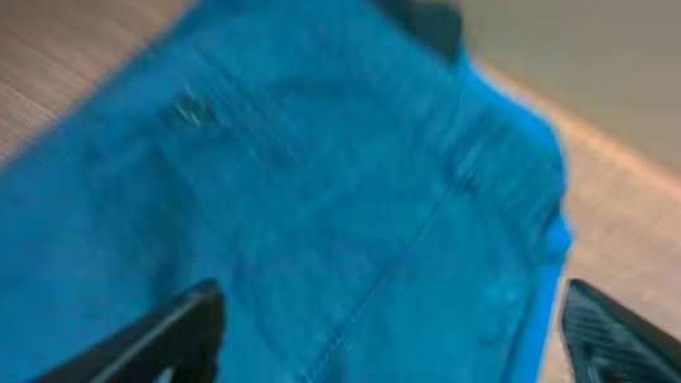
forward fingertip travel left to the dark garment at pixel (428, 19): 22.3 cm
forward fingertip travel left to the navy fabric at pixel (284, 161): 12.7 cm
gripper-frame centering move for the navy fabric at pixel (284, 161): Left 6.0 cm and down 2.9 cm
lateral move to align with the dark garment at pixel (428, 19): Right 2.2 cm
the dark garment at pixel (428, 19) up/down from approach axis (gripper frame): Up 3.1 cm
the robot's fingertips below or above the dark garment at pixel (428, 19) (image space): Below
